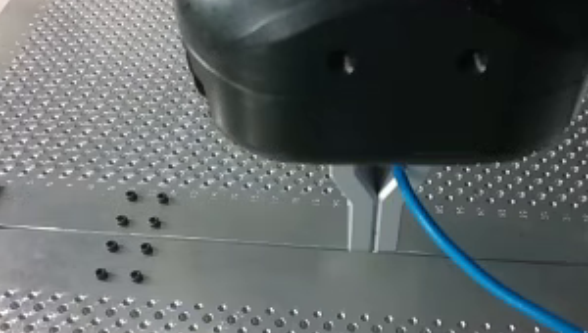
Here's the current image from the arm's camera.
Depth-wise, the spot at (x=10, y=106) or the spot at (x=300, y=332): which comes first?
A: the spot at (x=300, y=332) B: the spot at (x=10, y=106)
A
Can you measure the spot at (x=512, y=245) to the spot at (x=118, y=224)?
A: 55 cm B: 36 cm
B
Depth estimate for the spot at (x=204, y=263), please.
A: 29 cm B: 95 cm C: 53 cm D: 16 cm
C
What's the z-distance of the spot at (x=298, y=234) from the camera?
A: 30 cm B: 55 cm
B
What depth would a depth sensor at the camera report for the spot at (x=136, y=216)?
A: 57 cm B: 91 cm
A
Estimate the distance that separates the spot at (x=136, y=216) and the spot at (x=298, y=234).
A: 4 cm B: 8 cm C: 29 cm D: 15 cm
D
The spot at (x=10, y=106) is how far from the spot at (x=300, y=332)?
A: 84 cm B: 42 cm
B
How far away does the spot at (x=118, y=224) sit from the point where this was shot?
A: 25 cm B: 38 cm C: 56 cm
C
